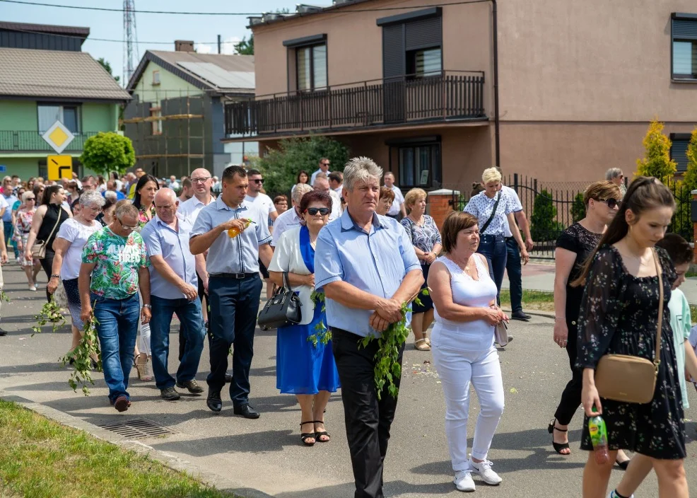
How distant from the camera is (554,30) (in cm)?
2331

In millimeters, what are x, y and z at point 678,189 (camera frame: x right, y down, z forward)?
(6325, -1132, 17578)

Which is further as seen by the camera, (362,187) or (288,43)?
(288,43)

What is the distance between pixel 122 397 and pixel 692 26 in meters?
22.4

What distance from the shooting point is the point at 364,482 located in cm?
494

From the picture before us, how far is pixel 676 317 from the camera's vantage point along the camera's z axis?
17.8 feet

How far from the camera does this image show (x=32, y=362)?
1011 cm

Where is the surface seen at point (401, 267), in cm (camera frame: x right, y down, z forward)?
(30, 10, 528)

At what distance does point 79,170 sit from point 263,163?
3035cm

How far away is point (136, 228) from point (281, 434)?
8.73 ft

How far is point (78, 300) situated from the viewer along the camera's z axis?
9.65 meters

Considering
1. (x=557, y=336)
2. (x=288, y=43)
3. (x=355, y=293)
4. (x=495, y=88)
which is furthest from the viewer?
(x=288, y=43)

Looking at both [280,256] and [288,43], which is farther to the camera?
[288,43]

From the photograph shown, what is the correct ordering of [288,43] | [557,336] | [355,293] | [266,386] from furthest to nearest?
[288,43] → [266,386] → [557,336] → [355,293]

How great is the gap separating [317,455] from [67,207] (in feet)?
28.4

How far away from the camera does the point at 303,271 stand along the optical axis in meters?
6.79

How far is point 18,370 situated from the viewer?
9680 mm

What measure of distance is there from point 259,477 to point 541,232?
1540 cm

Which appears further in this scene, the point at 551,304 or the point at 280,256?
the point at 551,304

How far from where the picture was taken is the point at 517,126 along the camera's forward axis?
23.1 meters

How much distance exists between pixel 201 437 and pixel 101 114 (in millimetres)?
50324

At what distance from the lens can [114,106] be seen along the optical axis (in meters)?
54.9

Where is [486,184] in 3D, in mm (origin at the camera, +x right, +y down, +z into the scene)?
(1670, -773, 11078)
